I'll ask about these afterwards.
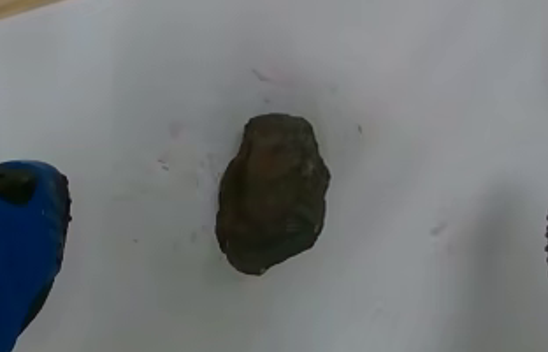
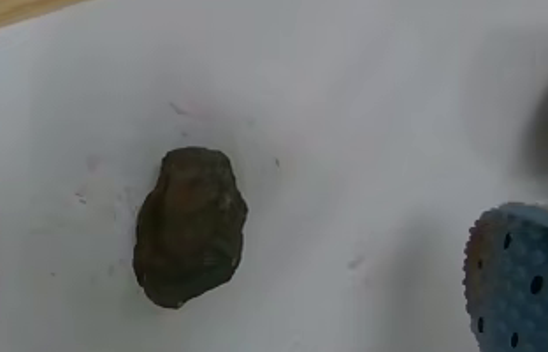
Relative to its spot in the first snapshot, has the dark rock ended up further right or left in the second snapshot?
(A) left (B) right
A
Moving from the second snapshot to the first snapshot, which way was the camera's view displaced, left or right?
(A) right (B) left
B
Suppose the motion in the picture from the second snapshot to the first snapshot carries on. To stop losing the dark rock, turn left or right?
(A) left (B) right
B
